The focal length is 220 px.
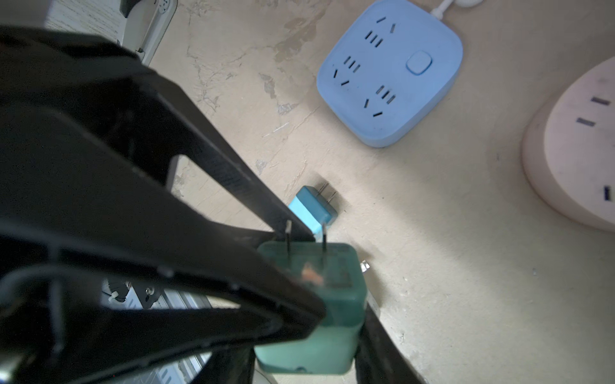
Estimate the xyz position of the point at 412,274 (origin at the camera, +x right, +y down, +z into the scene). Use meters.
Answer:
(0.094, 0.068, 0.187)

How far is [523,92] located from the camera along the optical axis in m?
0.16

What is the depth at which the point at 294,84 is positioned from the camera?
0.829ft

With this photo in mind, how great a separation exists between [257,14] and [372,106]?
22.0 cm

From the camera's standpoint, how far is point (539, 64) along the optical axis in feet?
0.53

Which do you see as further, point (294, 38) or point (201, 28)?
point (201, 28)

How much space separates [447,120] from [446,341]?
169 millimetres

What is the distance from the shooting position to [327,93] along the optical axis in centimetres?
20.0

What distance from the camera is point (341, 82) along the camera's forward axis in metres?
0.20

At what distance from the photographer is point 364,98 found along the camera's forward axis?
0.18 metres

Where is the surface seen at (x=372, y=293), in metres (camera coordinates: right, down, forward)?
(0.064, 0.089, 0.200)

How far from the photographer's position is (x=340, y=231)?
216 millimetres

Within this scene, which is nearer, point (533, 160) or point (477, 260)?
point (533, 160)

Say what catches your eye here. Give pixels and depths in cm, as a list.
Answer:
- blue power strip (389, 72): 17.7 cm

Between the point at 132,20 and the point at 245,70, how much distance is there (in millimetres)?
231

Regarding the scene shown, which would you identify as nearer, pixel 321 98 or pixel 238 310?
pixel 238 310

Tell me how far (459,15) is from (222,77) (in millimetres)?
276

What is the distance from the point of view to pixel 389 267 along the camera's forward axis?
19.5 centimetres
